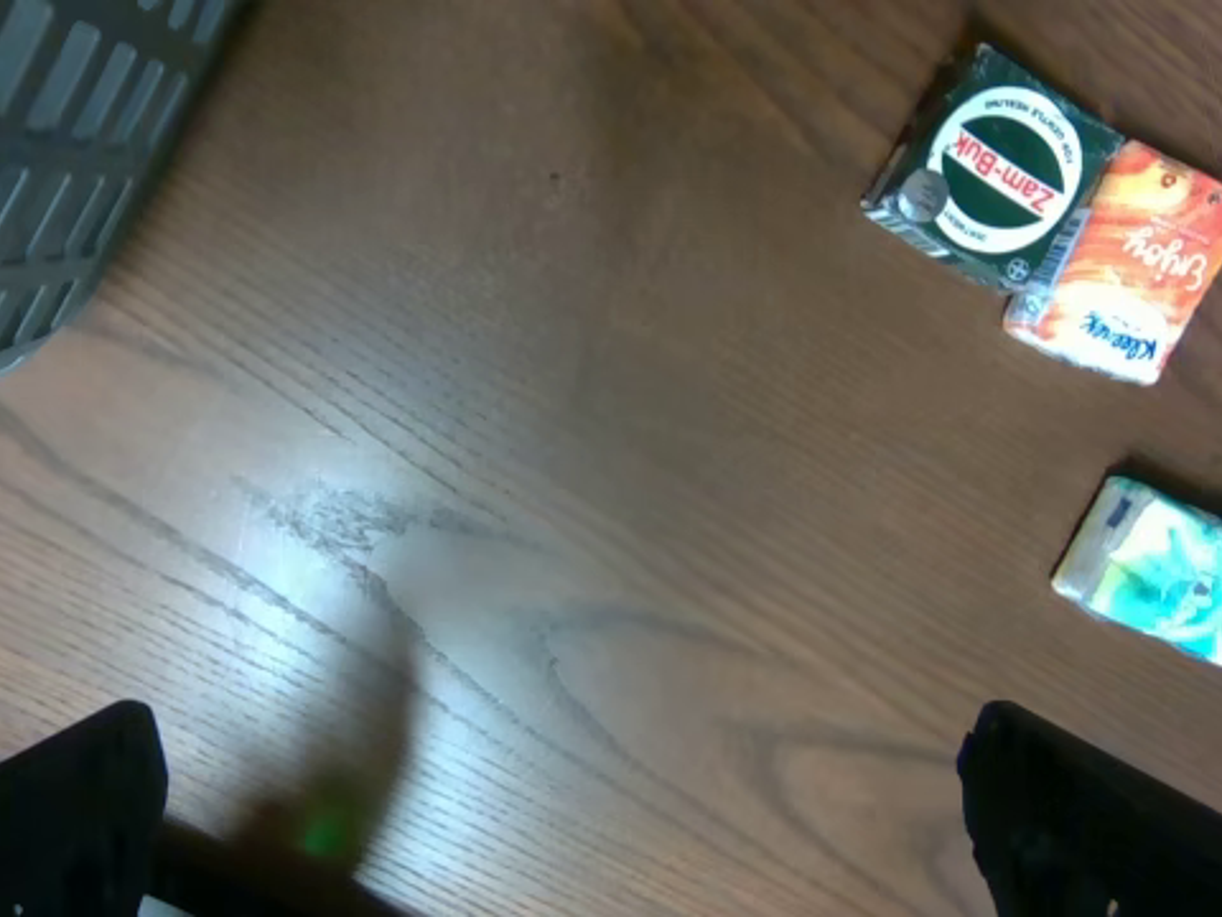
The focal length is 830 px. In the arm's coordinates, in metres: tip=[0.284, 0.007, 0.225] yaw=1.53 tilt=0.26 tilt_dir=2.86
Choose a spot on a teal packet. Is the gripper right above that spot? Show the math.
Teal packet: pixel (1169, 571)
Spot straight below the gripper: (517, 424)
Gap right in the picture: about 0.252 m
Gap up in the picture: about -0.053 m
Picture right, in the arm's axes = (cos(yaw), sin(yaw)) = (cos(1.53), sin(1.53)) = (0.041, 0.999)
Picture up, in the arm's axes = (-sin(yaw), cos(yaw)) = (-0.999, 0.041)
Move = gap right * picture right + gap up * picture up = 0.252 * (0.041, 0.999) + (-0.053) * (-0.999, 0.041) = (0.063, 0.250) m
New position = tip + move = (0.284, 0.007) + (0.063, 0.250) = (0.347, 0.257) m
Distance to move = sqrt(0.063^2 + 0.250^2) = 0.258 m
Lined up (within 0.02 m)? 0.258 >= 0.02, so no
